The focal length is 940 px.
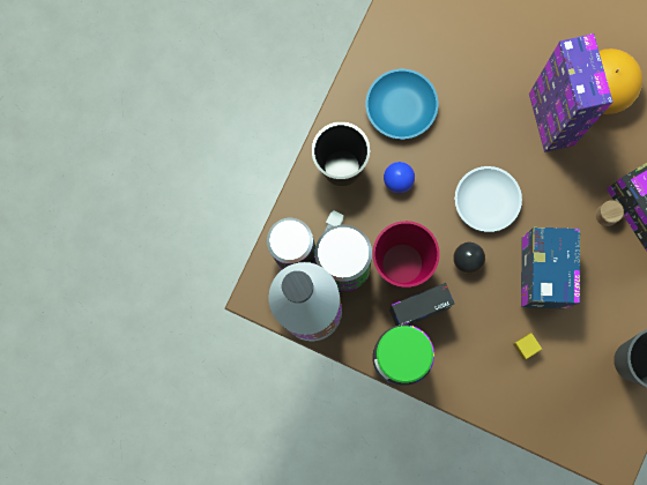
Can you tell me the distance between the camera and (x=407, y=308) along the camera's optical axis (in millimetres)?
1117

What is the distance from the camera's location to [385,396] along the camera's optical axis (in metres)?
2.064

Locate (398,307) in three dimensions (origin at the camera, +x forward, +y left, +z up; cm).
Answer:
(111.8, -8.8, -7.7)

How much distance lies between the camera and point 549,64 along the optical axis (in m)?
1.104

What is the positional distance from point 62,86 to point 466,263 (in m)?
1.355

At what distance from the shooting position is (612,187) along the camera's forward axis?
1184mm

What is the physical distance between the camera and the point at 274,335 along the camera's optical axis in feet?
6.867

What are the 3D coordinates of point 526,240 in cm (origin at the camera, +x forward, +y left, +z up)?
(116.8, -25.0, 0.2)

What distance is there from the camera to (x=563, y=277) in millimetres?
1111

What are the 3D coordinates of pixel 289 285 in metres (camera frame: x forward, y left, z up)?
(0.901, 0.033, -0.041)

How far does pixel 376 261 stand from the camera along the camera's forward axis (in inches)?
43.66

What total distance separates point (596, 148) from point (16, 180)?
4.665 ft

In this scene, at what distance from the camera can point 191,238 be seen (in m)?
2.133

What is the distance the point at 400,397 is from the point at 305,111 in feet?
2.237

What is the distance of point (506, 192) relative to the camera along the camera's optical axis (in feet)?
3.959

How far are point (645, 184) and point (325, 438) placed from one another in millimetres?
1111
